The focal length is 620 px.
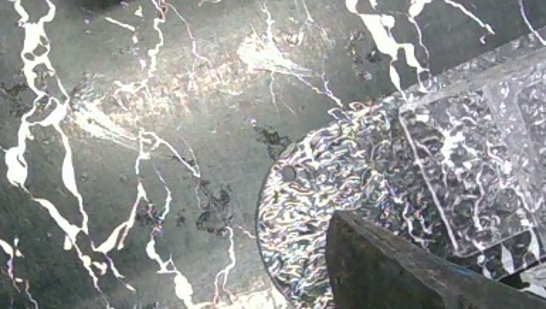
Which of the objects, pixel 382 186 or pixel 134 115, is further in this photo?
pixel 382 186

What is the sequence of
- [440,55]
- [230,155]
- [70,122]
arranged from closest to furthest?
[70,122] < [230,155] < [440,55]

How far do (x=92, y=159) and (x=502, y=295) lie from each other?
257mm

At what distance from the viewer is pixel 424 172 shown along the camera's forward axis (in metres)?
0.360

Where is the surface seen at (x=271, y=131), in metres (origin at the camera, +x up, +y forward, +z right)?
(0.013, 0.348, -0.002)

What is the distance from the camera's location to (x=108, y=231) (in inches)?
12.58

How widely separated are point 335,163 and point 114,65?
135 mm

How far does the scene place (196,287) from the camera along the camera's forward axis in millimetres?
329

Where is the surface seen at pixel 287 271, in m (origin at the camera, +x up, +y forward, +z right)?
(-0.064, 0.343, 0.006)

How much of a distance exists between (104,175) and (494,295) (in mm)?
254

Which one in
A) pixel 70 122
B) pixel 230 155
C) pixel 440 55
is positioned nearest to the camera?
pixel 70 122

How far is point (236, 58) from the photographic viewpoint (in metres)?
0.347

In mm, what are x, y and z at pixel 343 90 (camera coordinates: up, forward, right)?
(37, 362, 38)

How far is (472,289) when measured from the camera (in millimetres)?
100

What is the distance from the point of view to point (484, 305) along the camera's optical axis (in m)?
0.093

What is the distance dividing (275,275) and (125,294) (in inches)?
3.23

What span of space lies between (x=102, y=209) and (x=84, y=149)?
0.034 metres

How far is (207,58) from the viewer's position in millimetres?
343

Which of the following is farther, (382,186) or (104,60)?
(382,186)

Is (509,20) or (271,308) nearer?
(271,308)

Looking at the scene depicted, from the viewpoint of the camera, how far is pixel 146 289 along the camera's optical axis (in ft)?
1.056

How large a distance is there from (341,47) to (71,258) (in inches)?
7.56

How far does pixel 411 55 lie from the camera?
375 mm
